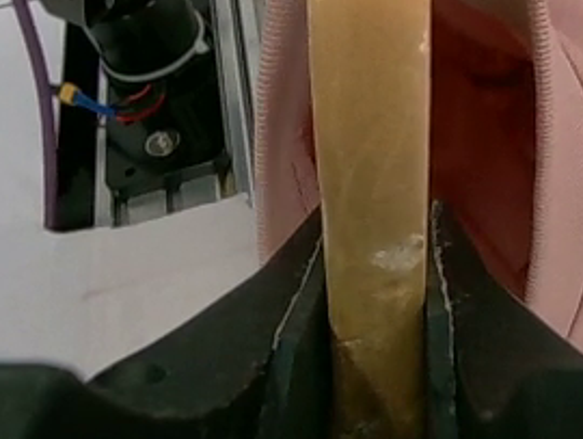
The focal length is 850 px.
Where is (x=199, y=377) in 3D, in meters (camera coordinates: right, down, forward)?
(-0.008, 0.014, 0.079)

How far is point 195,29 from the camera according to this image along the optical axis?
50.6cm

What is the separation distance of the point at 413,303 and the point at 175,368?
30mm

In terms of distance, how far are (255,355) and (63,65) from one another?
0.51m

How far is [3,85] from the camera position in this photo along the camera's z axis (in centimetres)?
57.8

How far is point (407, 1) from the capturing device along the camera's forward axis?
84 millimetres

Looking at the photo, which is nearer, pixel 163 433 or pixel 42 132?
pixel 163 433

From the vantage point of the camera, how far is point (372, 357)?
10.0 centimetres

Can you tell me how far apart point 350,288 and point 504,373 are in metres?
0.03

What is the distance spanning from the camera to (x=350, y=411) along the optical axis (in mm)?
103

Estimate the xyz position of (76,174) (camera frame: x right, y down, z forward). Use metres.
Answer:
(-0.121, -0.027, 0.507)

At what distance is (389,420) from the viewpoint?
102mm

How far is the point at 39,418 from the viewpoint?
1.55 inches

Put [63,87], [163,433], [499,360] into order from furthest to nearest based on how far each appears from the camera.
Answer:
[63,87] > [499,360] > [163,433]

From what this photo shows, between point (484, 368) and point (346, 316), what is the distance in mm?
24

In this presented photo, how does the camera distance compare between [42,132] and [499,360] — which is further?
[42,132]

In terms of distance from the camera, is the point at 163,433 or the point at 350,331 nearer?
the point at 163,433

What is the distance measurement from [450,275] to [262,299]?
0.02m

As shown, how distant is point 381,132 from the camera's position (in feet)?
0.29

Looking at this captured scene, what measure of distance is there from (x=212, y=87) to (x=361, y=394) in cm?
42.3

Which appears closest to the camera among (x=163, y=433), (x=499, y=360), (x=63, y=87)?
(x=163, y=433)

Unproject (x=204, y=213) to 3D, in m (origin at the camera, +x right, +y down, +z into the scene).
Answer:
(-0.045, -0.004, 0.464)

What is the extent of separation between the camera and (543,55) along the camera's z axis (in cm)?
13.5
